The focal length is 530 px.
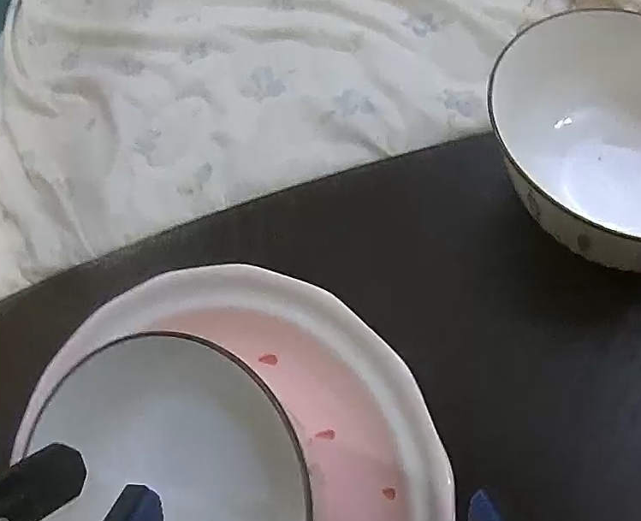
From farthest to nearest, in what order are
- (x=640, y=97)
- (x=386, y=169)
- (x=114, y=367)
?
(x=386, y=169), (x=640, y=97), (x=114, y=367)

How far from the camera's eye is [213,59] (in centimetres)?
34.1

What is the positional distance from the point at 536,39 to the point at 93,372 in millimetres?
213

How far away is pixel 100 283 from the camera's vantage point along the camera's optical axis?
0.290m

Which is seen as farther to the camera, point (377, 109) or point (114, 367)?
point (377, 109)

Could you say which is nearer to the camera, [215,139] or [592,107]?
[592,107]

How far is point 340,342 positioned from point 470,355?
5.8cm

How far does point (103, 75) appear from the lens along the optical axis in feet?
1.245

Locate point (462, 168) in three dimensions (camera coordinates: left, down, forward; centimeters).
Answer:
(-6.6, -4.5, 24.2)

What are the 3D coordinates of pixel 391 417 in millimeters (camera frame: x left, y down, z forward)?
(-24, 51, 167)

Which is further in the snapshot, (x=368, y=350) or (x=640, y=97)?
(x=640, y=97)

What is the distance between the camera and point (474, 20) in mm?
279

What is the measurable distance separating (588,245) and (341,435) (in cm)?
11.3

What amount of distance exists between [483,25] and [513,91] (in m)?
0.112

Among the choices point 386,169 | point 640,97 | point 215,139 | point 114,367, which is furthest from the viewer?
point 215,139

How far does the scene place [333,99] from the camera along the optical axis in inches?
11.30

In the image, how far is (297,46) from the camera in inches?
12.51

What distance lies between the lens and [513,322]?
20.4 centimetres

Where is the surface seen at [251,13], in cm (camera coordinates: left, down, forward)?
(4.8, -18.0, 34.8)

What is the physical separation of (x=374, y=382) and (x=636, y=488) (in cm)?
11.1

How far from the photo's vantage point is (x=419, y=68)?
10.93 inches

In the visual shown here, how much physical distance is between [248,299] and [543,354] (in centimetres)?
11.9

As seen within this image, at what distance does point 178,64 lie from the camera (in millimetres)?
352
